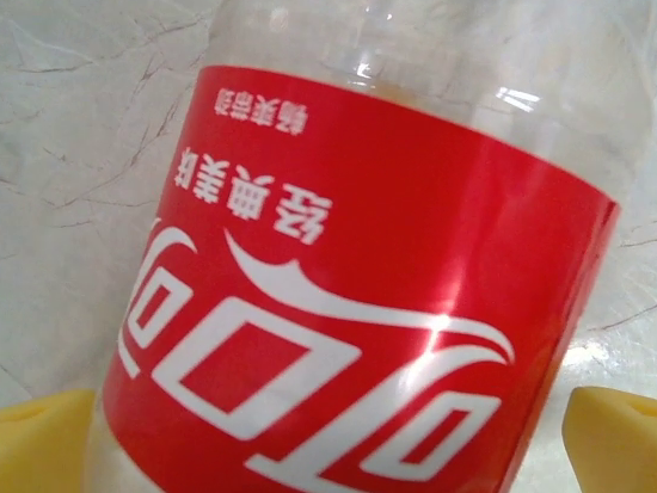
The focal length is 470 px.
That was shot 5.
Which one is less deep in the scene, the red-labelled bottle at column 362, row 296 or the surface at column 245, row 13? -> red-labelled bottle at column 362, row 296
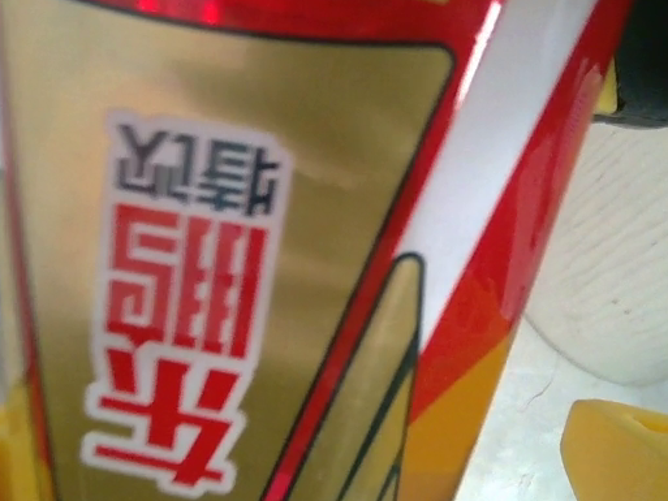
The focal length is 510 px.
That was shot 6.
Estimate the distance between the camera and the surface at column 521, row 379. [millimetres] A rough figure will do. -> 428
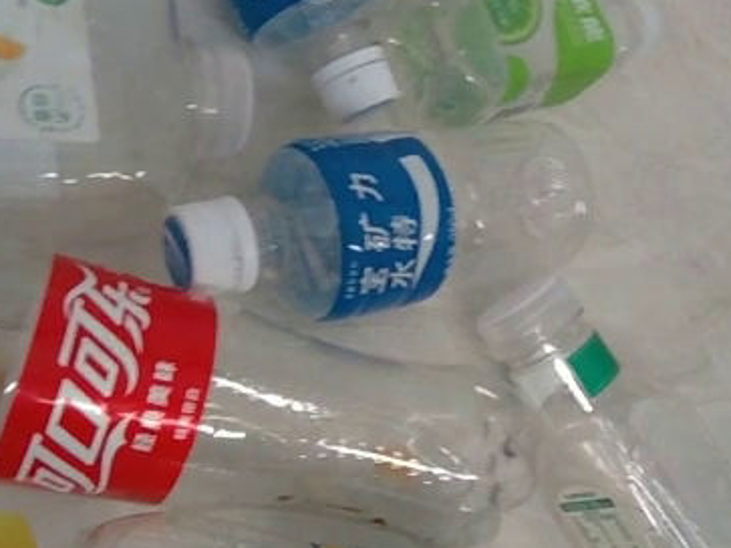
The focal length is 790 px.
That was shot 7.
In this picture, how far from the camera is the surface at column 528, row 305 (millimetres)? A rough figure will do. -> 296
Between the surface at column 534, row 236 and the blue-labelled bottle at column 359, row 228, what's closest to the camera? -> blue-labelled bottle at column 359, row 228
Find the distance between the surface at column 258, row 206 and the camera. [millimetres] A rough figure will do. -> 256
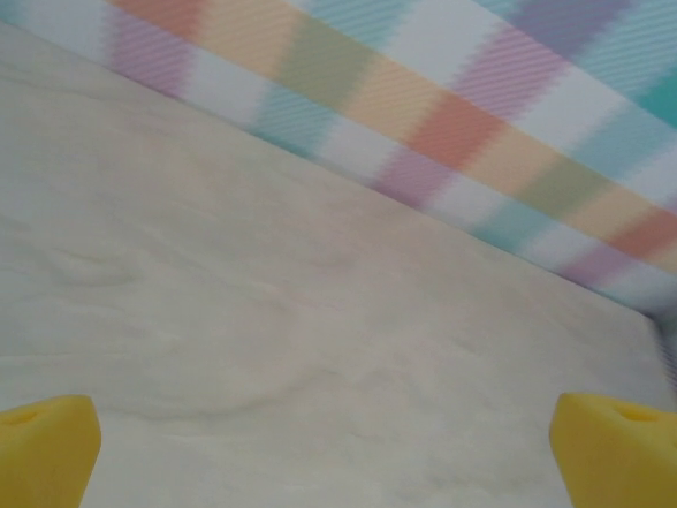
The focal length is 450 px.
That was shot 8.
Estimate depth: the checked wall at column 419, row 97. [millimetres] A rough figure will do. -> 504
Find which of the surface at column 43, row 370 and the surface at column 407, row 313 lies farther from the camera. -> surface at column 407, row 313
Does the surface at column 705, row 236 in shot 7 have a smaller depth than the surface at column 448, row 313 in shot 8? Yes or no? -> Yes
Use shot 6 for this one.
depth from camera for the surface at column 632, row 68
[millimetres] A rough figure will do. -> 86
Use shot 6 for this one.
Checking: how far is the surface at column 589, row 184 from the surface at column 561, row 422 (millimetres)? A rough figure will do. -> 189
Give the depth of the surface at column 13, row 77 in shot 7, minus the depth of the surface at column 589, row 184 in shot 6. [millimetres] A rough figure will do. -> -159
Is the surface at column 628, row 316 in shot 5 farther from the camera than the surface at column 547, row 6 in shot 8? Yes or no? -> No
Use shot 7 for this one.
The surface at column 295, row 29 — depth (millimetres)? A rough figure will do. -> 295
